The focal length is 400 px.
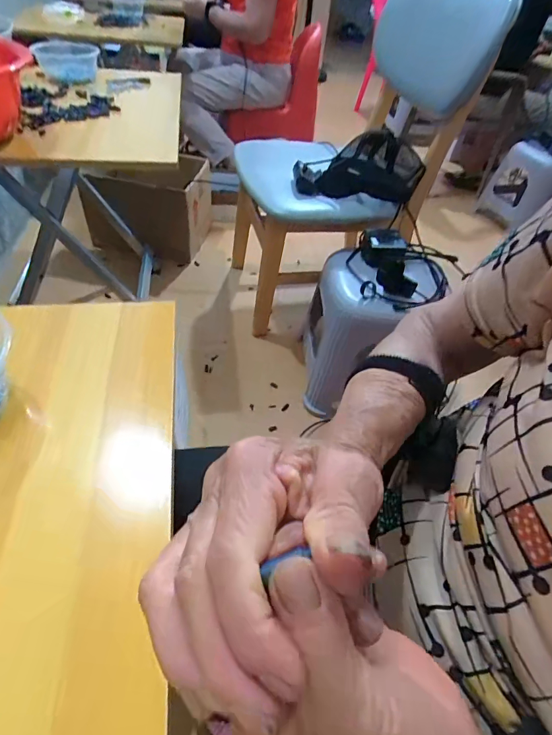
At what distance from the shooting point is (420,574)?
273mm

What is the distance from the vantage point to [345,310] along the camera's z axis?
824 millimetres

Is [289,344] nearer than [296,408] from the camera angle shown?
No

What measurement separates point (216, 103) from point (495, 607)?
1838 millimetres

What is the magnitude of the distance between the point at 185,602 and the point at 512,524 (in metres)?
0.17

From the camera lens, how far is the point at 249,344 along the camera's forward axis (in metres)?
1.11

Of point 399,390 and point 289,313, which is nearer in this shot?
point 399,390

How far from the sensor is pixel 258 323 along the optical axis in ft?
3.74

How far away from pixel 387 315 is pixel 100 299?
84.4cm

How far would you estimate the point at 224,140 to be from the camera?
5.224 feet

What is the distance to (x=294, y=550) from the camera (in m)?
0.14

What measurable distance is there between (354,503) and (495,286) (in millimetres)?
200

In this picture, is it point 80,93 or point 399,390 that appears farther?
point 80,93

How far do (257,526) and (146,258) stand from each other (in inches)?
45.29

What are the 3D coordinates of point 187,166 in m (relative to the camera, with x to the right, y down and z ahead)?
(-0.315, -0.713, 1.410)

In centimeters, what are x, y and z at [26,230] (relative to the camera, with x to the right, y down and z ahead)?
(-78.4, -43.0, 124.7)

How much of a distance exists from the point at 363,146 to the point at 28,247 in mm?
1066

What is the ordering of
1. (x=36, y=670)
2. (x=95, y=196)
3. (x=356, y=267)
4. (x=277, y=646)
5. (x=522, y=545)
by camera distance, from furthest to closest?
(x=95, y=196)
(x=356, y=267)
(x=36, y=670)
(x=522, y=545)
(x=277, y=646)

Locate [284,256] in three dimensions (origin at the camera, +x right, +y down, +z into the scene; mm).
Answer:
(28, -381, 1360)

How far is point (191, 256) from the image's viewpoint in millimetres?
1466

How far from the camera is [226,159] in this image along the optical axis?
1605 millimetres

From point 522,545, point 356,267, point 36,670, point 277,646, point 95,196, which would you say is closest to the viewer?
point 277,646

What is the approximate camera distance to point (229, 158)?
5.278 ft
